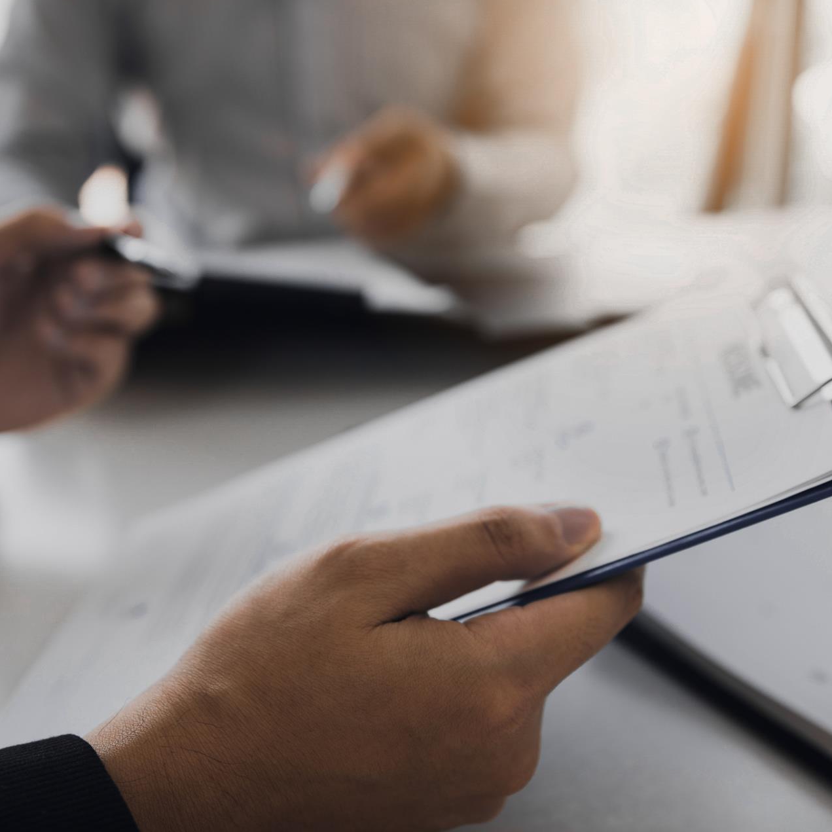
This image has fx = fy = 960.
Question: Looking at this photo, what's the depth of the pen seen at (154, 263)? Give it in centimeters.
Answer: 46.2cm

